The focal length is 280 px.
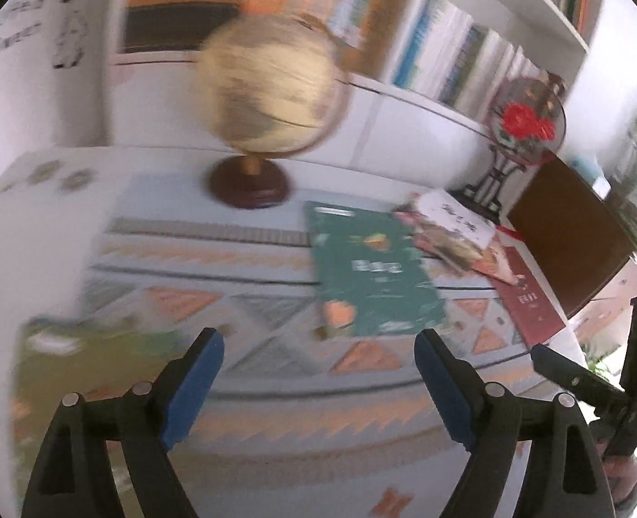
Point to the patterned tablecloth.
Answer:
[238, 307]

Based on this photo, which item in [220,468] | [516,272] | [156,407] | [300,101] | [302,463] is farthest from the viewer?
[516,272]

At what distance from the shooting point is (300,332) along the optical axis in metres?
0.282

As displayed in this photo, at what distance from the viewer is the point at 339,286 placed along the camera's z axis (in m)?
0.331

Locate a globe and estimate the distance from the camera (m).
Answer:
[270, 88], 0.246 m

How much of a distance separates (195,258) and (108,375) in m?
0.176

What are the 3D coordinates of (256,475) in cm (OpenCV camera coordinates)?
(-5.1, 17.9, 17.6)

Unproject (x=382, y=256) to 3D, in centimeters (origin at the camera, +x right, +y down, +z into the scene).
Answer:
(9.1, -0.3, 38.7)

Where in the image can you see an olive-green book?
[70,375]

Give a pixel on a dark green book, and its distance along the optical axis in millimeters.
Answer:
[374,271], 364 millimeters

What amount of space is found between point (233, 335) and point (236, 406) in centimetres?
7.2

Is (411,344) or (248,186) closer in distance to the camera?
(411,344)

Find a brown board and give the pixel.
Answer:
(569, 235)

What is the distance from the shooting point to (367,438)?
0.221 m

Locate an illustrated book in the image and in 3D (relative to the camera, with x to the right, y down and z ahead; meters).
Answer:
(451, 230), at (0.249, -0.053, 0.479)

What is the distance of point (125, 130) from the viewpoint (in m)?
0.398

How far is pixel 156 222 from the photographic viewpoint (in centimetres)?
32.2

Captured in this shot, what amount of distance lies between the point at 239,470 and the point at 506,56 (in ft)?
2.715

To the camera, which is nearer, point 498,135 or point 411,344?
point 411,344

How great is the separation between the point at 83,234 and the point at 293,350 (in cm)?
31.2

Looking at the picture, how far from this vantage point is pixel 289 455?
19.5cm

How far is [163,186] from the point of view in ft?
1.220

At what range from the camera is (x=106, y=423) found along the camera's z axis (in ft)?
0.178
